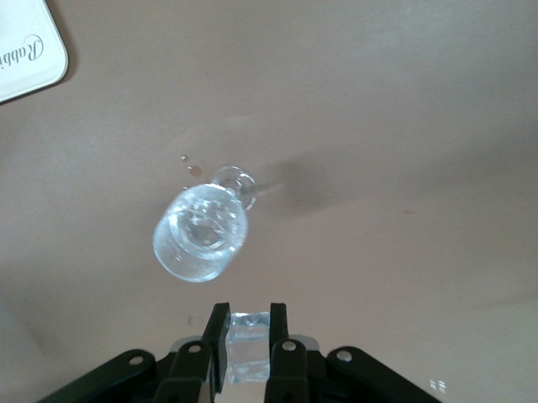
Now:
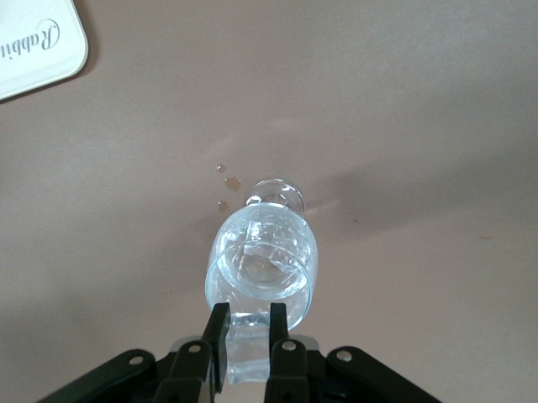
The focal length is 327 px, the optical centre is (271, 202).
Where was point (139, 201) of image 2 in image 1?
[118, 187]
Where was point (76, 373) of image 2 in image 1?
[72, 336]
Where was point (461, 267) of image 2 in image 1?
[388, 237]
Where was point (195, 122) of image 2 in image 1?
[161, 119]
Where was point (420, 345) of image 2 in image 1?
[359, 304]
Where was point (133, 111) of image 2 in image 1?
[108, 111]
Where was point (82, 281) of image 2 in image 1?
[73, 257]
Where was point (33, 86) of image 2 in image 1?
[22, 92]
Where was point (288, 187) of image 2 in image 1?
[242, 173]
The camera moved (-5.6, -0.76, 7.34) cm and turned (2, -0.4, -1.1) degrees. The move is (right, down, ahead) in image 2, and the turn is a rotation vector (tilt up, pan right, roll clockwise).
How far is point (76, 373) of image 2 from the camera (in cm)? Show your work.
In image 1: (72, 336)
Lens distortion: small
With the camera's turn undone = (72, 336) rotated by (-2, 0.4, 1.1) degrees = (70, 345)
Parallax in y = 345 - 373 = -28 px
Pixels from centre = 345 - 202 = 143 px
Depth = (focal length * move down - pixels from centre * move ahead) / parallax = (327 * (-0.76) - 143 * 7.34) / (-28) = (-248.52 - 1049.62) / (-28) = -1298.14 / (-28) = 46.4 cm
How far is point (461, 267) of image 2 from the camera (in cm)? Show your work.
In image 1: (388, 237)
Lens distortion: small
With the camera's turn undone = (388, 237) rotated by (-2, 0.4, 1.1) degrees = (390, 251)
Parallax in x = 390 - 461 = -71 px
Pixels from centre = 390 - 271 = 119 px
Depth = (focal length * move right - pixels from centre * move ahead) / parallax = (327 * (-5.6) - 119 * 7.34) / (-71) = (-1831.2 - 873.46) / (-71) = -2704.66 / (-71) = 38.1 cm
